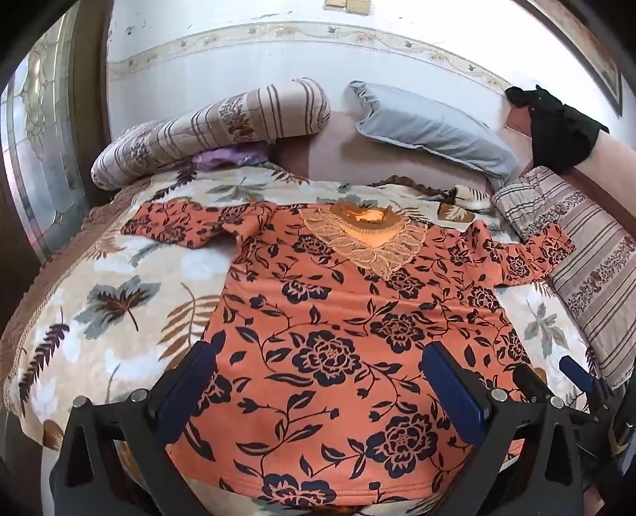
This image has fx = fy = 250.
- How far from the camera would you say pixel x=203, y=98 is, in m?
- roughly 0.672 m
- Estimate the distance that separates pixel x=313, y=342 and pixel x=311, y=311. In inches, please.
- roughly 1.8 in
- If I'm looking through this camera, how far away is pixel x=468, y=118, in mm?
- roughly 580 mm
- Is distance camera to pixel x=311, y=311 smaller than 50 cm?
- yep
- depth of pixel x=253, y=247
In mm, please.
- roughly 397 mm
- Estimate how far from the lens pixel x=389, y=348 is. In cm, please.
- roughly 27.4 cm
